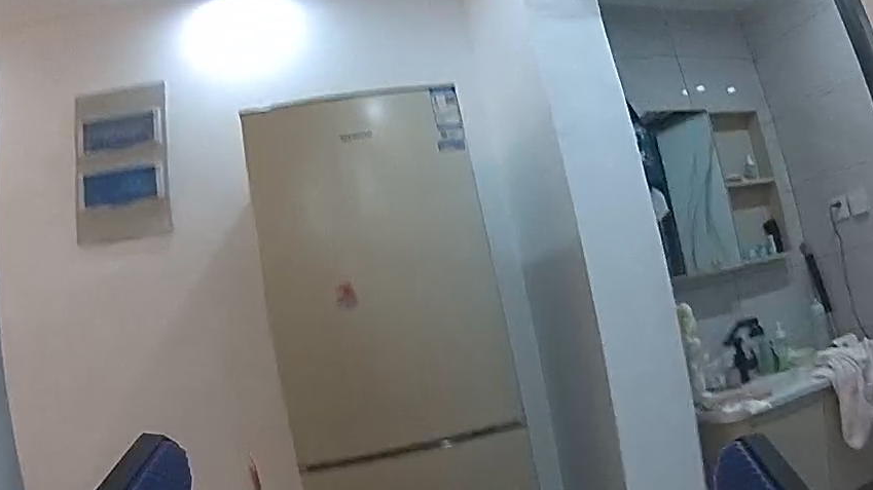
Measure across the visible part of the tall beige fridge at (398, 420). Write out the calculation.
Physical size ≈ 50.3 cm
Edges: (294, 442), (519, 395)
Apparent size = sqrt((519 - 294)^2 + (442 - 395)^2) = 230 px
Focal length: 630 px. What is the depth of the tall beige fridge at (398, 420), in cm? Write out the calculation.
Distance = focal length * physical size / apparent size = 630 * 50.3 / 230 = 137.8 cm
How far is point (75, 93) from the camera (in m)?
1.77
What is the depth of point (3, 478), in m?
2.96
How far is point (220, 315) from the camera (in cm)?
175.2
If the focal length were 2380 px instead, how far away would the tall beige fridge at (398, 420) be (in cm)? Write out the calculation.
Distance = focal length * physical size / apparent size = 2380 * 50.3 / 230 = 520.5 cm
